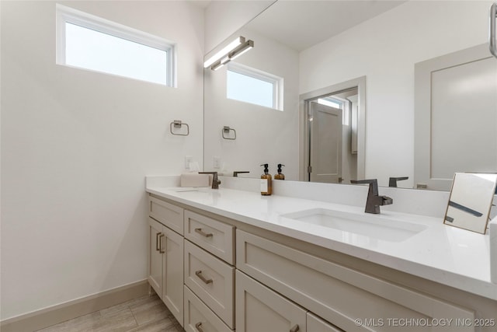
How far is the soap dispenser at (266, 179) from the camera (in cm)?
156.1
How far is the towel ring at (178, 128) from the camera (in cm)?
209.3
